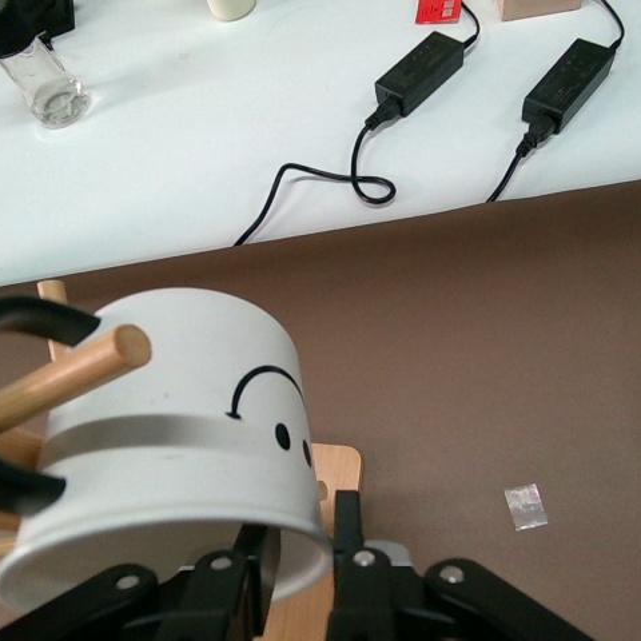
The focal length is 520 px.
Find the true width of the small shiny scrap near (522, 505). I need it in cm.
Roughly 2.5 cm.
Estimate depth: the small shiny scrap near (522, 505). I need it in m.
It's roughly 0.383 m from the lens.
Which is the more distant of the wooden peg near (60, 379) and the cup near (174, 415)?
Looks like the cup.
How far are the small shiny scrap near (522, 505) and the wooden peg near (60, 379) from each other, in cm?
That's roughly 35.8 cm.
